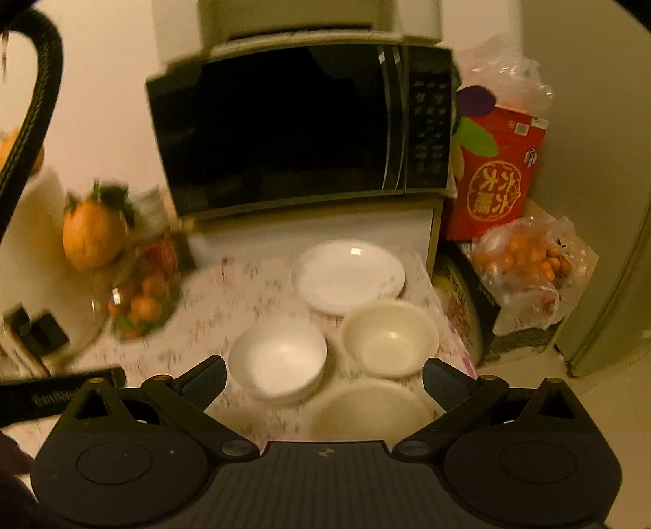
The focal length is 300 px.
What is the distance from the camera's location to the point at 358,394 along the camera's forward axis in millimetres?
266

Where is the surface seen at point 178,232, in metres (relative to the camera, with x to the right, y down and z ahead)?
(-0.258, -0.094, 0.469)

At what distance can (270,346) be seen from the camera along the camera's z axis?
0.34 m

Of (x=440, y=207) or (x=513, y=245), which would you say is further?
(x=513, y=245)

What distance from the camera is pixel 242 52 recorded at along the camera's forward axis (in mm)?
275

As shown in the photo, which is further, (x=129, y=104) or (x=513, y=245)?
(x=513, y=245)

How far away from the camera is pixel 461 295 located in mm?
667

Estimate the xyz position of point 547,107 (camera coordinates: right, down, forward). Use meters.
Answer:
(0.445, -0.362, 0.405)

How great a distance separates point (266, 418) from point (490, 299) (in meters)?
0.47

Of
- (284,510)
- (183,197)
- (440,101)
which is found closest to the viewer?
(284,510)

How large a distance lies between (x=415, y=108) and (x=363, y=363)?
13.12 inches

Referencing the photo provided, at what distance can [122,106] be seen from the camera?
1.361ft

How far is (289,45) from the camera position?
277 mm

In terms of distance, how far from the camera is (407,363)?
32.6cm

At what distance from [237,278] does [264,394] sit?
0.766 ft

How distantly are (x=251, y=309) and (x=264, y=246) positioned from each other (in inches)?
5.48

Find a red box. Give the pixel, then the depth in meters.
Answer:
[494, 175], 0.543 meters

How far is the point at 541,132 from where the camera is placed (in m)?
0.46
